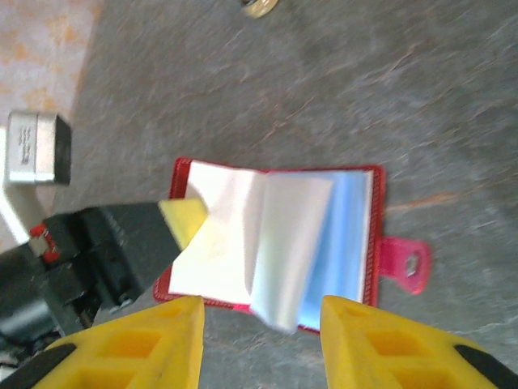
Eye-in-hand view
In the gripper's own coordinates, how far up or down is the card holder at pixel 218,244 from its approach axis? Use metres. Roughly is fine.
0.07 meters down
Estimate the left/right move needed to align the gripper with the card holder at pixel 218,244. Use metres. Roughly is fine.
0.03 meters to the left
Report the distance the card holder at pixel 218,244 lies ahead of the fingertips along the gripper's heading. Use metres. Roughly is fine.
0.13 meters
